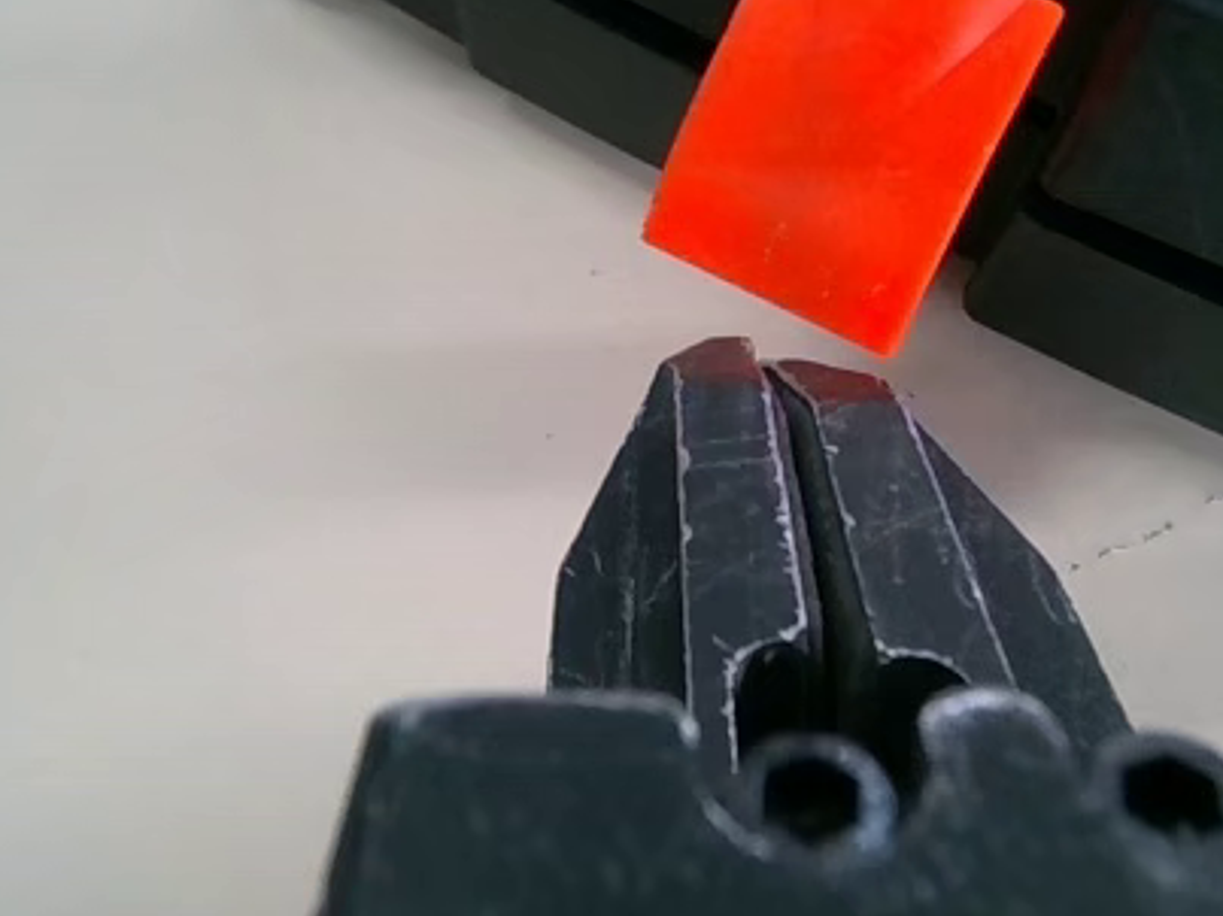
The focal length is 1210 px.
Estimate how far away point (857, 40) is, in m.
0.106
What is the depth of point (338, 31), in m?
0.172
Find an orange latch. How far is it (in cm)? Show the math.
Location: (854, 122)
Opposite edges: (715, 54), (983, 183)
Apparent span = √((983 - 715)² + (183 - 54)²) = 297 px
Physical span ≈ 2.7 cm
Distance from the camera = focal length × physical span / apparent span = 1210 × 2.7 / 297 = 11.0 cm
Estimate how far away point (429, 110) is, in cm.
16.6
